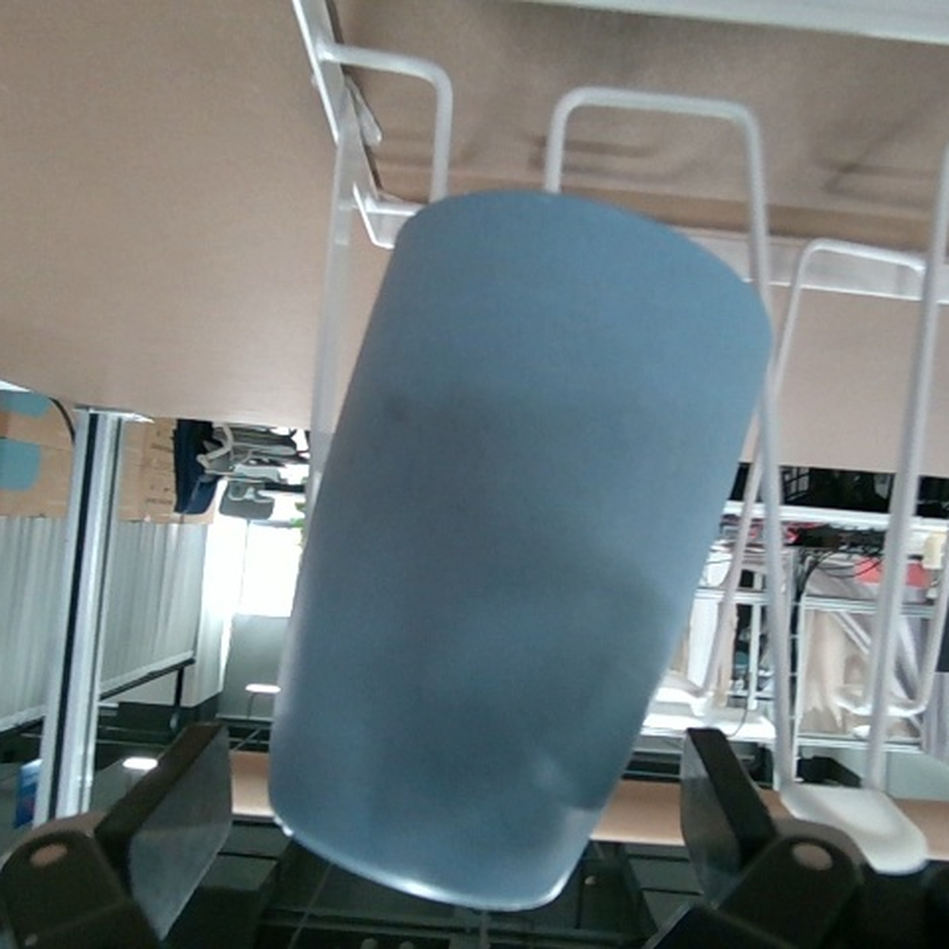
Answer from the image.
[request] Ignoring left-right and up-down, how far ahead of the fingers along the gripper's pointing direction is the cup holder near [756, 259] (cm)? Roughly is fine. Write numbers in words.
[reply] Five centimetres
[request] In the wrist-mounted camera's picture, how far above or below the tool's aim does the cup holder near [756, 259] appear (cm)? Roughly is fine. Write numbers in words.
[reply] Twelve centimetres up
[request] Please say if the cup holder near [756, 259] is on the left or right of the tool.
[reply] Right
